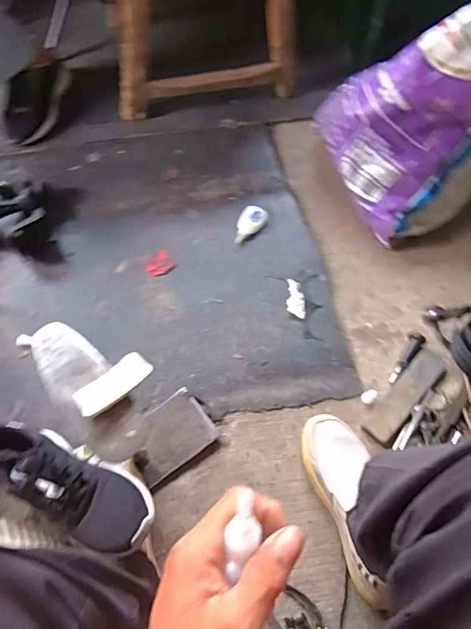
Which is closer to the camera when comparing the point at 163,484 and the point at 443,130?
the point at 163,484

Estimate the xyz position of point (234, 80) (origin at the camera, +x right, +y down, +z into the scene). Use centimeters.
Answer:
(-0.2, -48.3, 97.2)

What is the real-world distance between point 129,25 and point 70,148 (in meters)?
0.250

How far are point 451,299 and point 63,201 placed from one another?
0.761m

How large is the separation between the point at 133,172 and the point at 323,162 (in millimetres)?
385

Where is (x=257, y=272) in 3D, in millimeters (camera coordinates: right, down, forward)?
(40, -79, 879)

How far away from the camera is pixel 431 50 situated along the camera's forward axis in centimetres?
70.7

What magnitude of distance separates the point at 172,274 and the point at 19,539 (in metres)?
0.471

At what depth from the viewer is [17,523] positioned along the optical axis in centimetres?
63.5

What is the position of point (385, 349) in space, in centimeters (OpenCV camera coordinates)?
(26.4, 6.2, 82.9)

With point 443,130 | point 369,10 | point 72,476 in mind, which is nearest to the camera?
point 72,476

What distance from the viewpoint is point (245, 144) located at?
3.204 ft

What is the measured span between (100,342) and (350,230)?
51.5 cm

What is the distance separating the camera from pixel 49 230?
0.871 metres

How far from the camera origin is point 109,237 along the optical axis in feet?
2.891

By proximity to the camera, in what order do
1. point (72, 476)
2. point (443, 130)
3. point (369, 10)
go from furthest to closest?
point (369, 10)
point (443, 130)
point (72, 476)

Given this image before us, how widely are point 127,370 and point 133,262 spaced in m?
0.467

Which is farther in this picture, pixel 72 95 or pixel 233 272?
pixel 72 95

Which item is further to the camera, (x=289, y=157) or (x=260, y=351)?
(x=289, y=157)

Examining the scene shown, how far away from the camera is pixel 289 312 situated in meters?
0.843

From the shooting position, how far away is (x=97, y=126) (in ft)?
3.164

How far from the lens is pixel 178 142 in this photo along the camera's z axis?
96.2cm

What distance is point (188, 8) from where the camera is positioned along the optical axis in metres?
1.159
